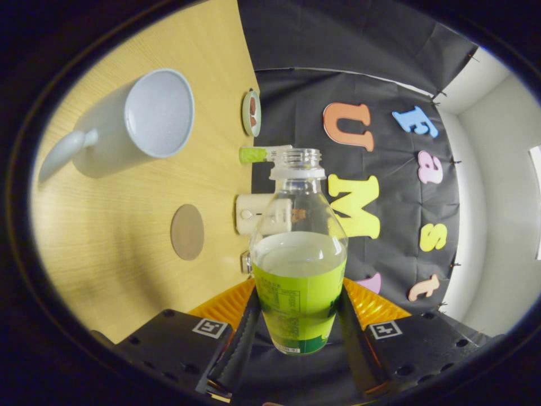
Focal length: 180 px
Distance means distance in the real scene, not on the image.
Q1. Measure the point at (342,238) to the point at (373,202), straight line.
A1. 84.8 centimetres

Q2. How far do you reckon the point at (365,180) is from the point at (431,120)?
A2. 86.9 centimetres

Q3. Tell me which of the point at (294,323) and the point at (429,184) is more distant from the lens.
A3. The point at (429,184)

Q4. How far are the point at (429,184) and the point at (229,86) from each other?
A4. 118.7 centimetres

